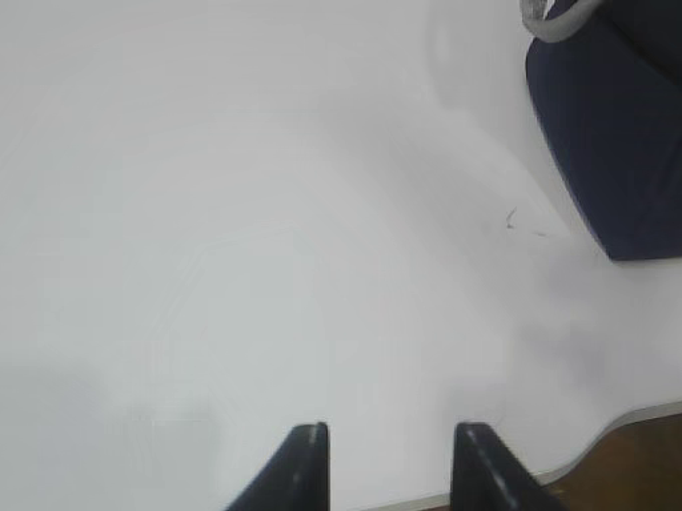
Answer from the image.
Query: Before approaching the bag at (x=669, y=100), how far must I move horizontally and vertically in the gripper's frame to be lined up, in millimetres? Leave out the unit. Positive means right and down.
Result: (+143, -46)
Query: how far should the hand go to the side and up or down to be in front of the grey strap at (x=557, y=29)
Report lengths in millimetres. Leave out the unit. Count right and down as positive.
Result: (+101, -80)
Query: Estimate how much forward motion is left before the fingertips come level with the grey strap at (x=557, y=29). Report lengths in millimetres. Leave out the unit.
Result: 319
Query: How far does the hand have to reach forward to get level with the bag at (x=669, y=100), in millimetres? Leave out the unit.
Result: 247
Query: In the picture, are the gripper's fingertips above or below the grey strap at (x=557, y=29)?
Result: below
